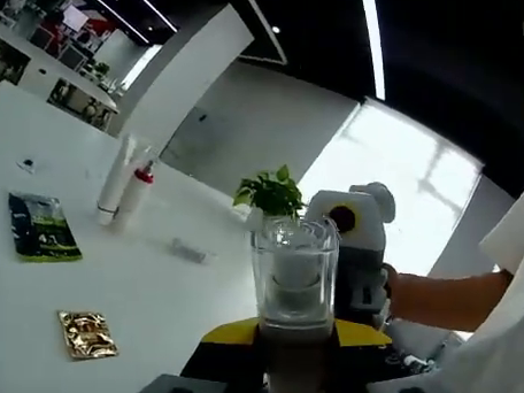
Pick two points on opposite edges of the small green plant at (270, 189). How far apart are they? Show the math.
True size ≈ 32.9 cm
Opposite edges: (239, 187), (300, 192)
Size in pixels = √((300 − 239)² + (192 − 187)²) = 61 px
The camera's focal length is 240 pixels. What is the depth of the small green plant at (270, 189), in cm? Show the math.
Depth = focal length × true size / size in pixels = 240 × 32.9 / 61 = 129.4 cm
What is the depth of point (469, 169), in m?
2.296
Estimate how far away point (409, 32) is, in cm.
160.3
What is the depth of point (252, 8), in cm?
223.0
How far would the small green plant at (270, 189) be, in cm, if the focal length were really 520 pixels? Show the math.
Depth = focal length × true size / size in pixels = 520 × 32.9 / 61 = 280.5 cm
